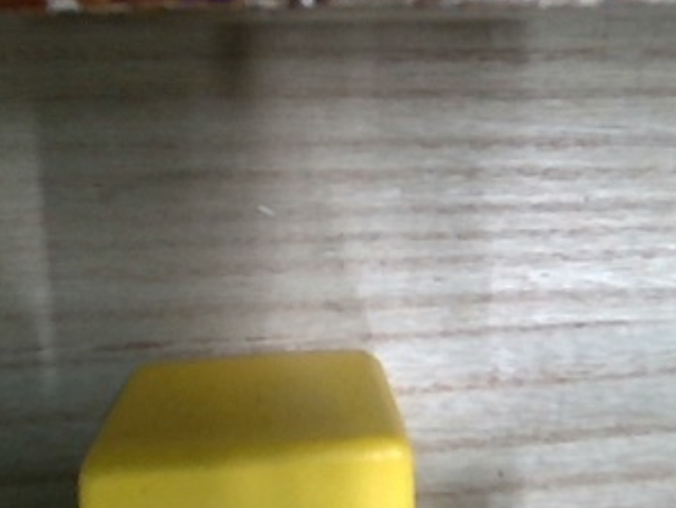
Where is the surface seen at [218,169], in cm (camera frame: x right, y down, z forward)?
(-2.2, -1.6, 16.6)

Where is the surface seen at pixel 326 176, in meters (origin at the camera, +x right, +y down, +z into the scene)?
(-0.002, -0.015, 0.168)

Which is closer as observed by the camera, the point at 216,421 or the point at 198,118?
the point at 216,421

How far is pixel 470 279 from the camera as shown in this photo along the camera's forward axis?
173mm

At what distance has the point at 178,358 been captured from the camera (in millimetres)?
173

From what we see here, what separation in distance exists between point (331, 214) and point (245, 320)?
27mm

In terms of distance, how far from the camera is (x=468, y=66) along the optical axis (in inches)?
6.51

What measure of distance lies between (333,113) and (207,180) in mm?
27

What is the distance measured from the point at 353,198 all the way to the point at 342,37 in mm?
31

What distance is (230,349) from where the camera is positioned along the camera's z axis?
173 mm

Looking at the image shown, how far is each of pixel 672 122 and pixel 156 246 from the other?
10.5cm

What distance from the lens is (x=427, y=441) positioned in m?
0.18

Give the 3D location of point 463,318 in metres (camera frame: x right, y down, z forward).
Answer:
(0.025, 0.013, 0.175)

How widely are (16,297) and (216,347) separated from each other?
39 mm

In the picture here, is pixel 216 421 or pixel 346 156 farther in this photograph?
pixel 346 156

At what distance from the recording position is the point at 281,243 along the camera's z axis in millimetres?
170

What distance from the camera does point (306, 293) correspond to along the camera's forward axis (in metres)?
0.17

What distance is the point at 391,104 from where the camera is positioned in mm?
166

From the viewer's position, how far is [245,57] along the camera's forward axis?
0.16m

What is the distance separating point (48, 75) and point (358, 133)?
0.06 metres

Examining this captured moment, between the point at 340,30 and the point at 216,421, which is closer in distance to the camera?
the point at 216,421
